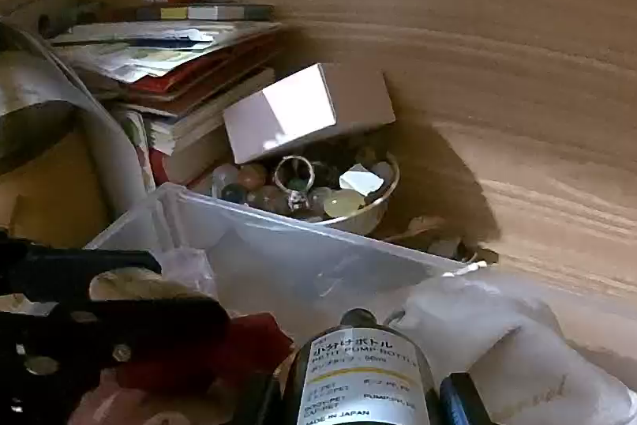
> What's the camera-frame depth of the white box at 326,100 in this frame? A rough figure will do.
9in
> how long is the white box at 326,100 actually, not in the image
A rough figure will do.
4in
